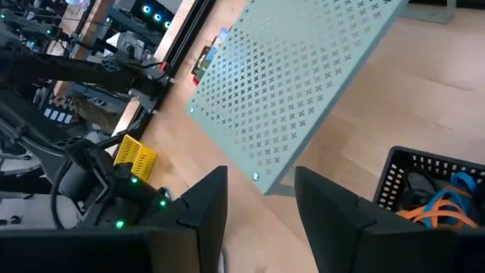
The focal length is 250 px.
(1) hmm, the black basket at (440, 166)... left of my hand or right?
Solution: Right.
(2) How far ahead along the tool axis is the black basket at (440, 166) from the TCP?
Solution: Still 13.6 centimetres.
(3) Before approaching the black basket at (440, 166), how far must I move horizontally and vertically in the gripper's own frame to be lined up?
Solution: Move the gripper 20.1 centimetres to the right and 6.6 centimetres down.
